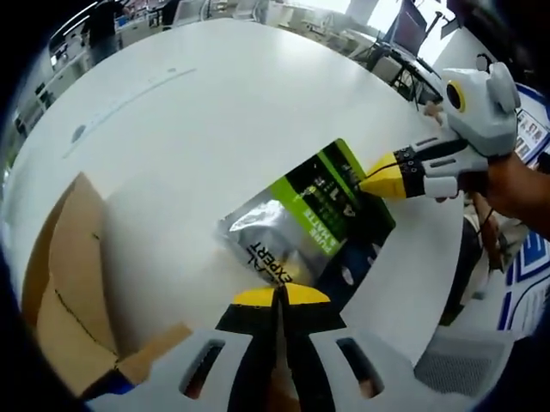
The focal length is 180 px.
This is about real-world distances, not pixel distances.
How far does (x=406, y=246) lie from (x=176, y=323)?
0.245 meters

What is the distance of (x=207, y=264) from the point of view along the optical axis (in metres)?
0.128

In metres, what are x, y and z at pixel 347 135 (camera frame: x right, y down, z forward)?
(0.089, -0.093, 0.221)

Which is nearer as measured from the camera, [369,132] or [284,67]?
[369,132]

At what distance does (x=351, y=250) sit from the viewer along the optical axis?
0.151 metres

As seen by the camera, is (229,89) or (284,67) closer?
(229,89)

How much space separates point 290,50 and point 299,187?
40.9 cm

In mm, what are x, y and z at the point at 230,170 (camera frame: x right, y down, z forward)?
(-48, -32, 164)

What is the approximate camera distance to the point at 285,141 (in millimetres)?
192

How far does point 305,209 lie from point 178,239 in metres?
0.109

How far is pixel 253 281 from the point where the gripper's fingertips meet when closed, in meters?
0.022

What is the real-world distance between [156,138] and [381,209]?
263 mm

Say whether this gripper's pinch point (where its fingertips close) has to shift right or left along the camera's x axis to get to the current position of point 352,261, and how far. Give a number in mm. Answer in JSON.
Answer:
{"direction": "right", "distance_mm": 66}

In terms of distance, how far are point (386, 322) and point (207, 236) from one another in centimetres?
19.2

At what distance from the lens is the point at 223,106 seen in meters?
0.198

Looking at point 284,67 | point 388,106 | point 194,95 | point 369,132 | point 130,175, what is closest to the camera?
point 130,175

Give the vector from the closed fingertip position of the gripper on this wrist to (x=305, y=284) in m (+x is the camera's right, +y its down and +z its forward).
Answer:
(0.021, 0.011, 0.006)

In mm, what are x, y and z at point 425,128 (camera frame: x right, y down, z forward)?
(373, -197, 328)

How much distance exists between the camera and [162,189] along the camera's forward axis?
14.3 centimetres

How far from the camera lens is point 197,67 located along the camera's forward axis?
0.233 metres

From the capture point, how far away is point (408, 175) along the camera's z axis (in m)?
0.123

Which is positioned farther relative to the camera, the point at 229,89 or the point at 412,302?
the point at 229,89

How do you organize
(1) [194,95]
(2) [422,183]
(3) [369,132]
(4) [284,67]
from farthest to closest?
(4) [284,67] > (3) [369,132] > (1) [194,95] > (2) [422,183]

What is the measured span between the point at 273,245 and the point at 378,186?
0.106m

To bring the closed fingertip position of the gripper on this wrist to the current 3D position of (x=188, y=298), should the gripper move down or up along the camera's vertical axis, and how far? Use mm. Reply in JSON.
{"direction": "down", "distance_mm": 22}

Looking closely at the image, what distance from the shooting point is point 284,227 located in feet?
0.457

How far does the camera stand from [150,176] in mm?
144
